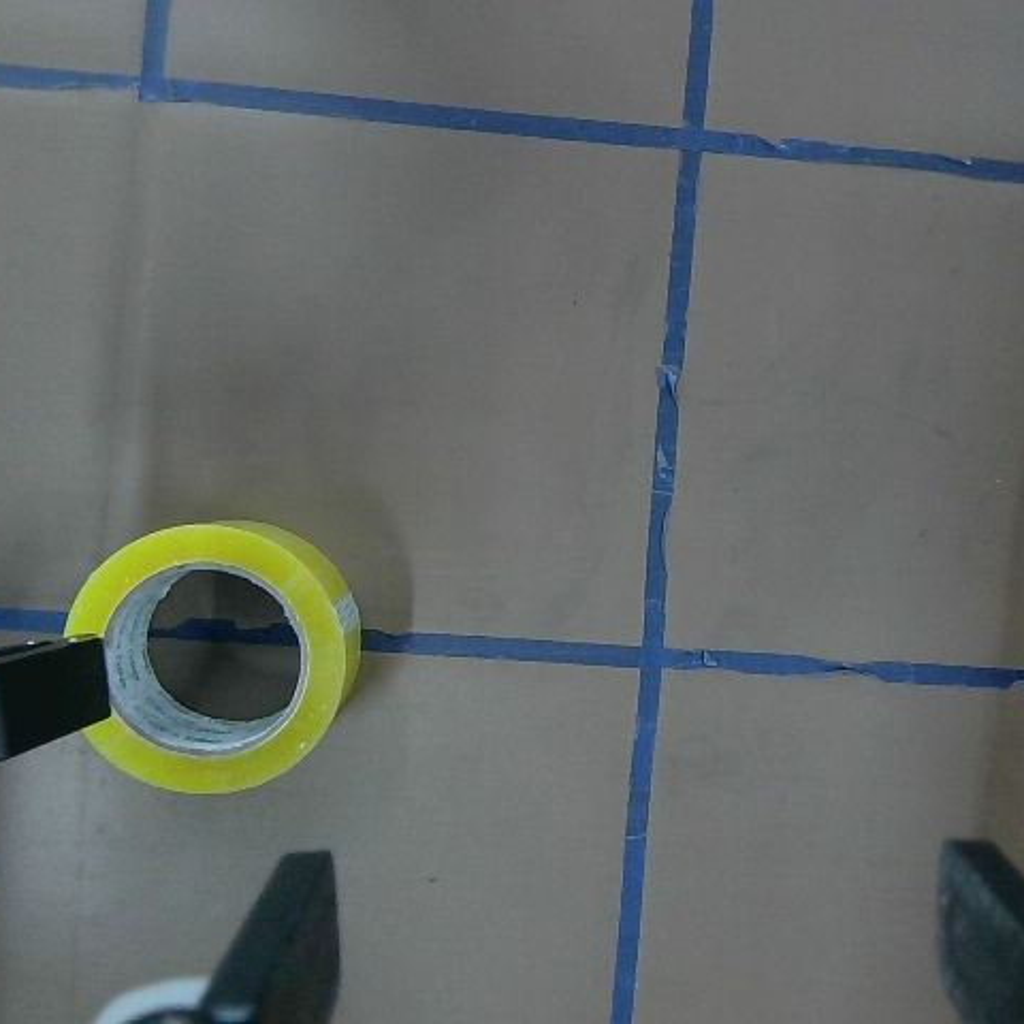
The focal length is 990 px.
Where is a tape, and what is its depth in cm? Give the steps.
Position in the image: (161, 741)
Endpoints: (193, 525), (244, 787)
Apparent size = sqrt((244 - 193)**2 + (787 - 525)**2) = 267 px
Actual size ~ 10.6 cm
Distance from the camera = focal length * actual size / apparent size = 990 * 10.6 / 267 = 39.3 cm
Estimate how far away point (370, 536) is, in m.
0.45
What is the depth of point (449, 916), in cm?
45.4
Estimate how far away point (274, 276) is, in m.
0.44
